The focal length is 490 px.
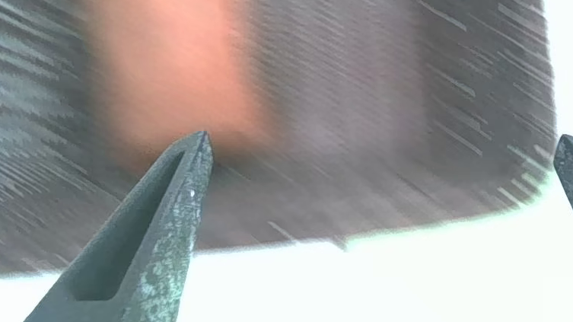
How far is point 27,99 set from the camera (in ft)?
0.973

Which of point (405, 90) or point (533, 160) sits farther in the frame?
point (405, 90)

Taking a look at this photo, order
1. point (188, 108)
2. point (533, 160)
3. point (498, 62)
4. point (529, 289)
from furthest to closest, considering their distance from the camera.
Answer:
point (529, 289), point (188, 108), point (498, 62), point (533, 160)

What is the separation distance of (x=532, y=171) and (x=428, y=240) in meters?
0.108

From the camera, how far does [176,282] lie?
0.325ft

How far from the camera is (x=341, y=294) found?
30.3cm

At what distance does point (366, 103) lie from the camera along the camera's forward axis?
30.8 centimetres

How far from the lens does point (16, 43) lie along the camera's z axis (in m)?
0.297

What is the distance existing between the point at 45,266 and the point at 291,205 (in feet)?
0.340

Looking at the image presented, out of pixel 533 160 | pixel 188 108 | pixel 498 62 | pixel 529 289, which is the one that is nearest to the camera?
pixel 533 160

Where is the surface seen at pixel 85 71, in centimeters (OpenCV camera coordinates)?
(-12.0, -5.4, 31.4)

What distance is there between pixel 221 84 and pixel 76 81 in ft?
0.335

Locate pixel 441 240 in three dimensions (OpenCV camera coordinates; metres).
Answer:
(0.099, 0.050, 0.302)

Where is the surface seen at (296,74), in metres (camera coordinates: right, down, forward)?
(0.007, -0.054, 0.312)

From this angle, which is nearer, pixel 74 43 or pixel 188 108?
pixel 188 108

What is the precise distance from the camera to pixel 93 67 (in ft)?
1.024

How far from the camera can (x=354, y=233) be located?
0.693 feet

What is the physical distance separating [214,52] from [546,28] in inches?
6.60

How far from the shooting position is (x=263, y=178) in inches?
11.78

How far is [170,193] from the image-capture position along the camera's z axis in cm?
9.9

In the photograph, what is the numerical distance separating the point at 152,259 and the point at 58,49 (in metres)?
0.271

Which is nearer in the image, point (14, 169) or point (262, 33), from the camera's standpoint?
point (14, 169)

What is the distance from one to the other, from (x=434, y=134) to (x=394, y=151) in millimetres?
27
